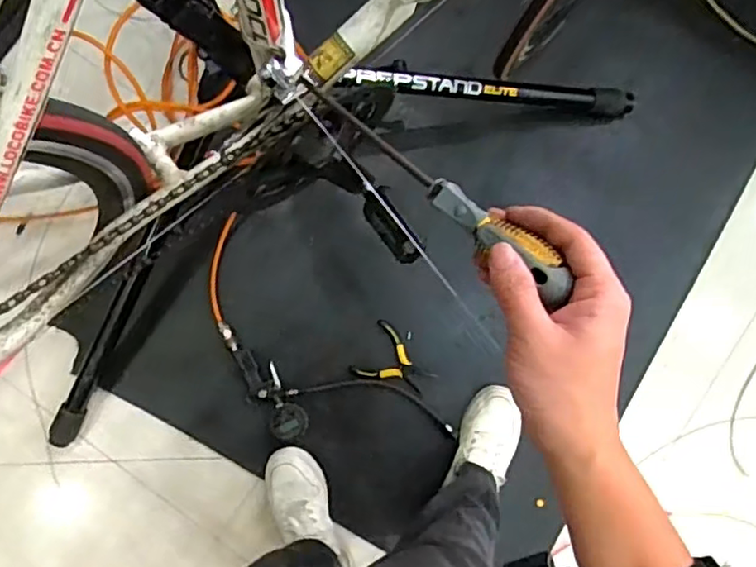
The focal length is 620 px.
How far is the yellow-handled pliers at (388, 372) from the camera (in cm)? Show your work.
Edge pixels: (349, 369), (435, 377)
True span across the view ≈ 16.5 cm
Apparent span = √((435 - 349)² + (377 - 369)²) = 86 px
Distance = focal length · true span / apparent span = 620 · 16.5 / 86 = 119.0 cm
